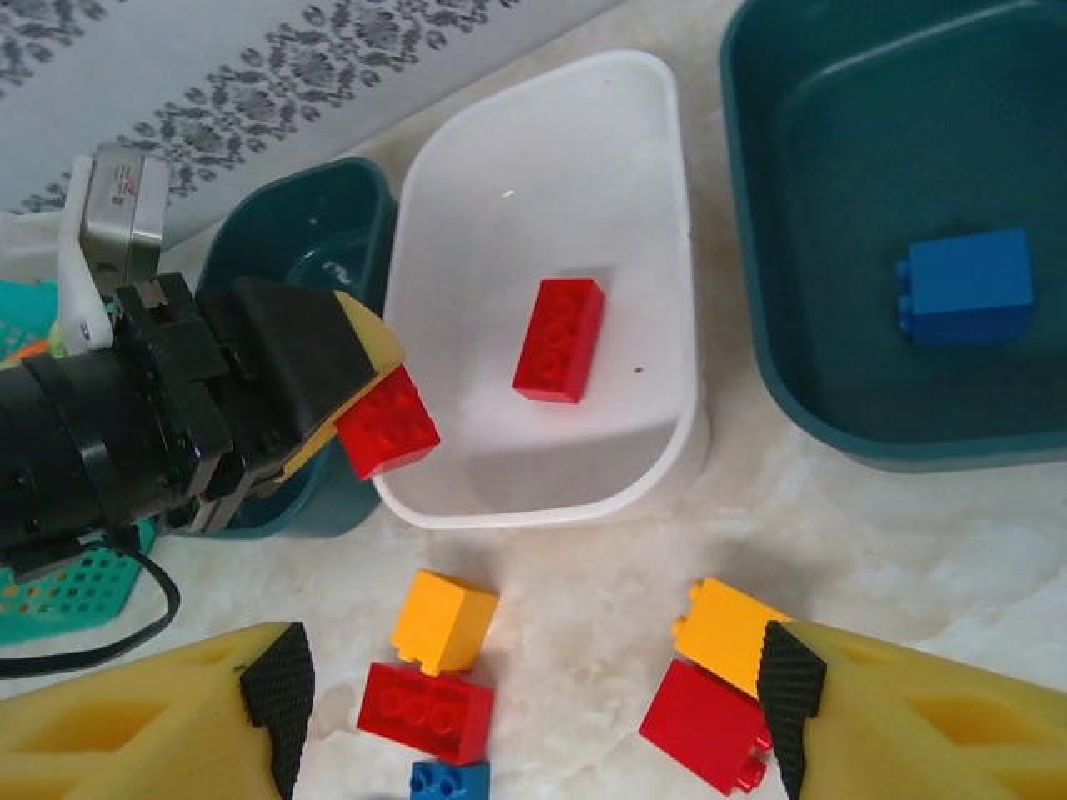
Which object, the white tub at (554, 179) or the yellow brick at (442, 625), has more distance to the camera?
The white tub.
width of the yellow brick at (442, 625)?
~4.2 cm.
